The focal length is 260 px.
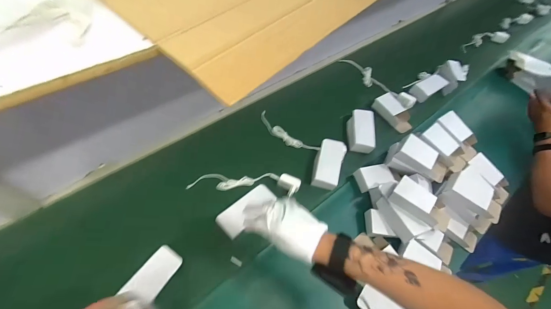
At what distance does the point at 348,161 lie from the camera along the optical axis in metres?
0.804

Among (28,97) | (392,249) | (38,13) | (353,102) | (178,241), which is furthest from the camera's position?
(353,102)

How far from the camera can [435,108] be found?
1.007 metres

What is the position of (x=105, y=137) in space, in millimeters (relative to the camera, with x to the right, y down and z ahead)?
(-447, -44, 672)

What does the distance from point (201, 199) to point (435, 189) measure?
68.7 centimetres

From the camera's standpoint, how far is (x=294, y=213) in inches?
16.45

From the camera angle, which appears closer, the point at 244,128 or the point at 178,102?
the point at 178,102

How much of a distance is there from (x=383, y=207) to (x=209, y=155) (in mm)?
531

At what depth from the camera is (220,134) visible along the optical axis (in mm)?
826

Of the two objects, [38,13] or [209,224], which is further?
[209,224]

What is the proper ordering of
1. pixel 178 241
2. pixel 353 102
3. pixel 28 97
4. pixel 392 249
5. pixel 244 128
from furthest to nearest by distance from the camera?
pixel 353 102 > pixel 244 128 > pixel 178 241 > pixel 392 249 > pixel 28 97

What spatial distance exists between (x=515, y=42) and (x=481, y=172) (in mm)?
1053

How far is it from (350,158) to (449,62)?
0.666m

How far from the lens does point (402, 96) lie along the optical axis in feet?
3.012

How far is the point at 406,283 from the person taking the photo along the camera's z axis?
335 millimetres

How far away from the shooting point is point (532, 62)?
3.397ft

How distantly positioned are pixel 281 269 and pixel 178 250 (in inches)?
12.27

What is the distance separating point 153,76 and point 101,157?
0.836ft

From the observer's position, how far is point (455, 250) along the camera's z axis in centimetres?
67.9

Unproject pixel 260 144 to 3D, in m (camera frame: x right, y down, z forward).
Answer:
(-0.049, -0.031, 0.826)

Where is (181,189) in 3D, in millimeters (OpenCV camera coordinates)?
(-285, 105, 775)

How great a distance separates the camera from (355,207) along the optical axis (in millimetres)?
723
